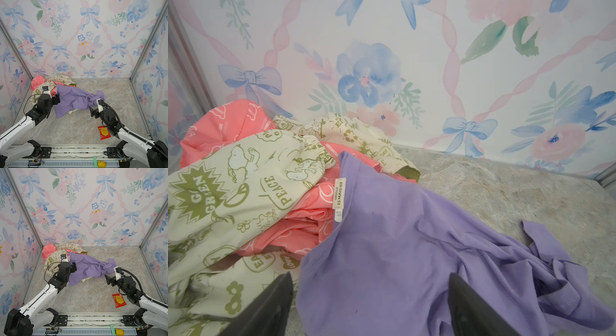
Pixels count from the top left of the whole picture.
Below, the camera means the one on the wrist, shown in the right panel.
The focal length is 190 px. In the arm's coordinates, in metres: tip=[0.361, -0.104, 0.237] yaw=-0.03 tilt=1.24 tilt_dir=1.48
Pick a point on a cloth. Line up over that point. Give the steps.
Cloth: pixel (395, 249)
Going straight down, the gripper lands at: (343, 332)
Gap right in the picture ≈ 0.061 m
Gap up in the picture ≈ 0.078 m
Picture right, in the arm's axes = (cos(yaw), sin(yaw)) = (cos(-0.03), sin(-0.03)) = (1.000, -0.030)
Picture up, in the arm's axes = (-sin(yaw), cos(yaw)) = (0.030, 1.000)
Move = gap right * picture right + gap up * picture up = 0.061 * (1.000, -0.030) + 0.078 * (0.030, 1.000) = (0.063, 0.076) m
New position = tip + move = (0.361, -0.104) + (0.063, 0.076) = (0.424, -0.028) m
Distance to move = sqrt(0.063^2 + 0.076^2) = 0.099 m
Lined up already (within 0.02 m)? 0.099 >= 0.02, so no
